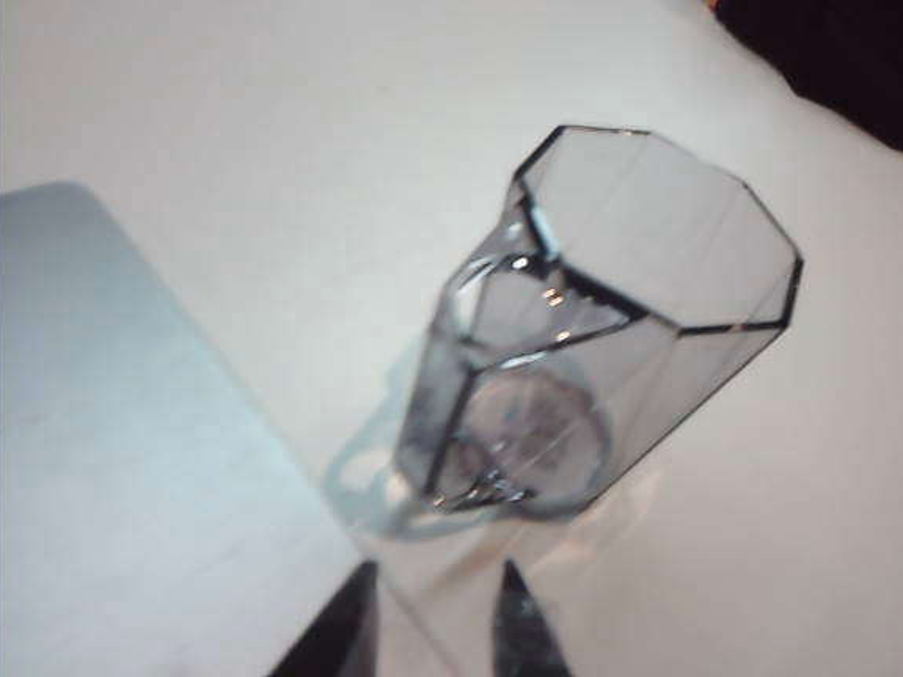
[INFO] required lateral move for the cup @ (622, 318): right
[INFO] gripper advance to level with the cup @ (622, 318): 7 centimetres
